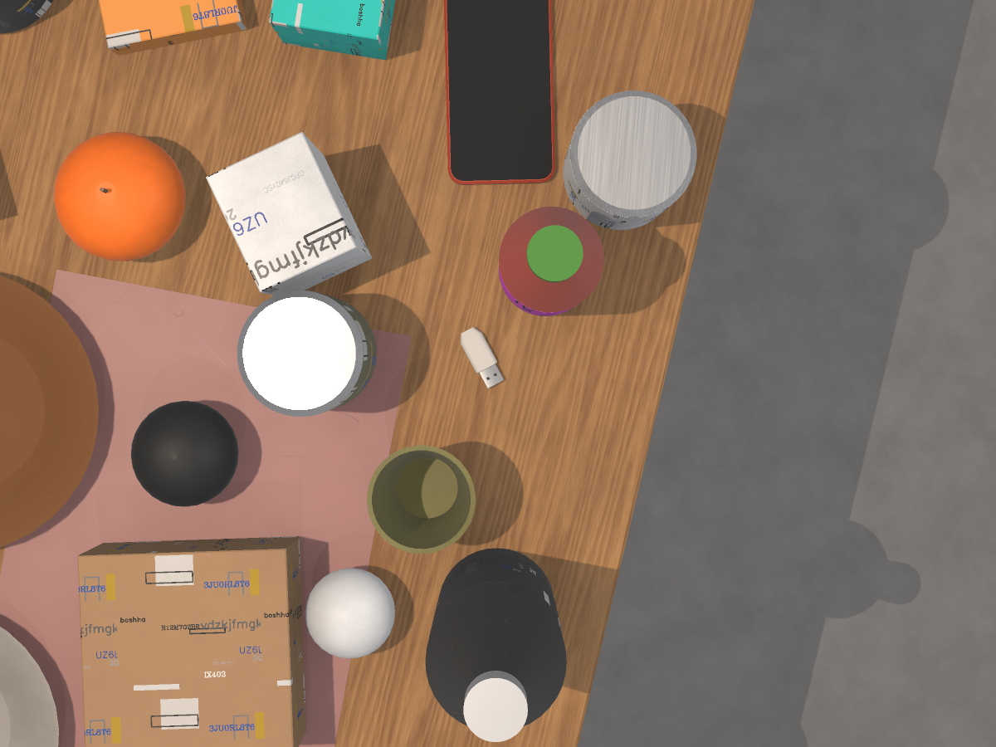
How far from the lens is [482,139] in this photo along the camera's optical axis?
1.037 m

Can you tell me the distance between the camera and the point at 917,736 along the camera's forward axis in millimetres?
1954

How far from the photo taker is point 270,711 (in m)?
0.985

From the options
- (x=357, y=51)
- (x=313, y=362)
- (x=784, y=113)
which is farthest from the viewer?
(x=784, y=113)

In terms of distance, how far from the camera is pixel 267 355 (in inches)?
36.91

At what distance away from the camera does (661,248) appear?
1047 mm

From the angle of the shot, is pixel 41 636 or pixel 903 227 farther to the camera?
pixel 903 227

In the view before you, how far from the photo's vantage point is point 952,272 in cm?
194.5

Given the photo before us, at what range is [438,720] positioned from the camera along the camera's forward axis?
1052mm

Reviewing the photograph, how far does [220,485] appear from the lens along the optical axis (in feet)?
3.291

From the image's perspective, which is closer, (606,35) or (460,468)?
(460,468)

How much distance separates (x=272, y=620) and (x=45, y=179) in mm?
324

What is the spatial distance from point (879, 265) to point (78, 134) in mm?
1161

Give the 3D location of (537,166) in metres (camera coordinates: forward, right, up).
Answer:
(1.038, 0.025, 0.133)

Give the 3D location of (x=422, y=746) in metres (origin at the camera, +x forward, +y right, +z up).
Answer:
(1.052, -0.050, -0.244)

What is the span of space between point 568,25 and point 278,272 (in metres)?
0.267

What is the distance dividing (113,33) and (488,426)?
345 mm
